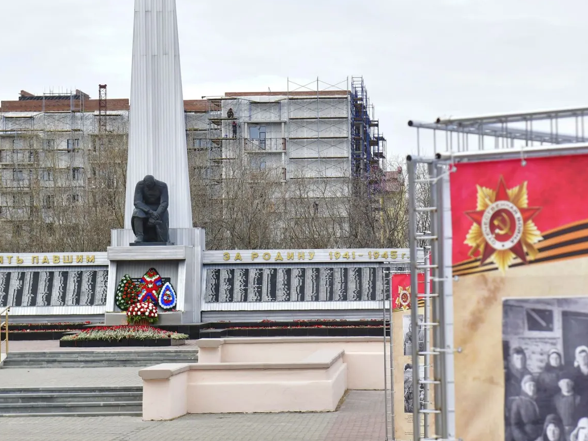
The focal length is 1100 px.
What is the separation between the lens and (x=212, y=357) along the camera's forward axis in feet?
75.5

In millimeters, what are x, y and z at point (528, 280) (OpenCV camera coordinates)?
(1075, 273, 4992)

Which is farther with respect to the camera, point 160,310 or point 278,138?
point 278,138

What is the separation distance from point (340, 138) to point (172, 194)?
1697 inches

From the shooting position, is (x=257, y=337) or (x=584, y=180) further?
(x=257, y=337)

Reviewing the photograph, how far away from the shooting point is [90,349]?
2609cm

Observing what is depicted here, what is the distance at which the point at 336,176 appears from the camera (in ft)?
212

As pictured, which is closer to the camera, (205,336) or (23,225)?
(205,336)

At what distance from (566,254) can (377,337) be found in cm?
1757

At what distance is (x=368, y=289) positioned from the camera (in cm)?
3470

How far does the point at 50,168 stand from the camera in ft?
187

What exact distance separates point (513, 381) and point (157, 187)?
2738 cm

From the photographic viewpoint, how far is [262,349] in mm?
23553

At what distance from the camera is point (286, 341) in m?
23.2

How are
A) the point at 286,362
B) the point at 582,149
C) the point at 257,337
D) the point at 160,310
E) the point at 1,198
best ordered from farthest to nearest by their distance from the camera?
the point at 1,198, the point at 160,310, the point at 257,337, the point at 286,362, the point at 582,149

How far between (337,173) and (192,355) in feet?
165

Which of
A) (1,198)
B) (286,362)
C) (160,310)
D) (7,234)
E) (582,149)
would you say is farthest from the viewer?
(1,198)

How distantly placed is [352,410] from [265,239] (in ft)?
120

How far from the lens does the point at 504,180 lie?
197 inches

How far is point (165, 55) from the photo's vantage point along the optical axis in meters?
32.4

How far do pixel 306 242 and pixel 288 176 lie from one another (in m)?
17.9

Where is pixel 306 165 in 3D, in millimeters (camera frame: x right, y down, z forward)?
(872, -3717, 74307)

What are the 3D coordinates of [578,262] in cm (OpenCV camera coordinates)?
(128, 19, 491)
